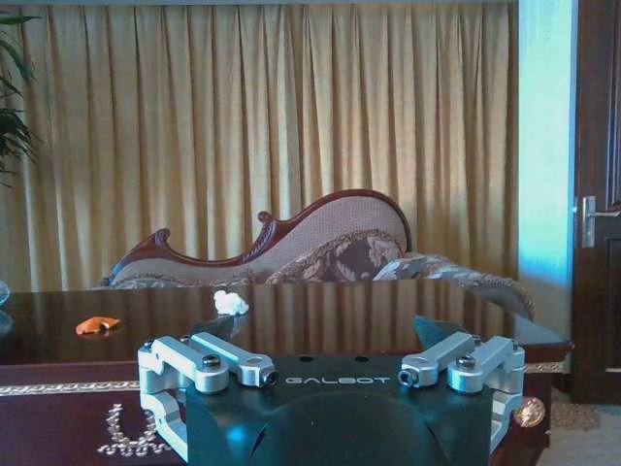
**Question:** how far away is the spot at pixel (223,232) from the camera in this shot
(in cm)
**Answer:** 263.8

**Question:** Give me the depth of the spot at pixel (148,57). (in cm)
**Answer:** 252.1

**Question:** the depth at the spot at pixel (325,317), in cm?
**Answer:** 66.2

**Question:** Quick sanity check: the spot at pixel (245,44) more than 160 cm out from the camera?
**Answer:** yes

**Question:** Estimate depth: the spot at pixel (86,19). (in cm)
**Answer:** 248.1

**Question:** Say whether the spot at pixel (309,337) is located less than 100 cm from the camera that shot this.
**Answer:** yes

